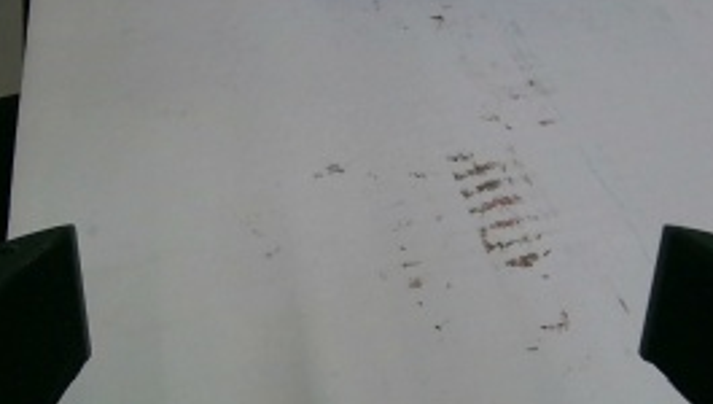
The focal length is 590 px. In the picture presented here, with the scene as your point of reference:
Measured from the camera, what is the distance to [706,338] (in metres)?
0.089

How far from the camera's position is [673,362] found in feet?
0.313

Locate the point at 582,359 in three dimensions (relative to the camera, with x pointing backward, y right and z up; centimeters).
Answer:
(-25.9, 9.7, -6.8)

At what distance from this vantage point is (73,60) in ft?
1.108

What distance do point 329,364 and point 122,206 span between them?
5.09 inches

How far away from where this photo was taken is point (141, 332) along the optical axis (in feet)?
0.809

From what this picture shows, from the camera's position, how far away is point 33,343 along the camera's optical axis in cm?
7.7

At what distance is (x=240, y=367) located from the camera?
0.242 metres

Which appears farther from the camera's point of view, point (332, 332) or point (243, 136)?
point (243, 136)

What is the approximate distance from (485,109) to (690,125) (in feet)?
0.384

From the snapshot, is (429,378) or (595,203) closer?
(429,378)

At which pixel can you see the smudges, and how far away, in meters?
(501, 219), 0.299 meters

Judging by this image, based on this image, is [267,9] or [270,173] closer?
[270,173]

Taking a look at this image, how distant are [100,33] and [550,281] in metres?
0.295

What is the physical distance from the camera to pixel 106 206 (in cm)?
28.1

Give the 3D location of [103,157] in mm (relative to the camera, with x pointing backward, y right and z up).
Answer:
(-298, -133, 23)

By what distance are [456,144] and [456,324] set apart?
0.350ft

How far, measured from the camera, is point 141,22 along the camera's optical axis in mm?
361
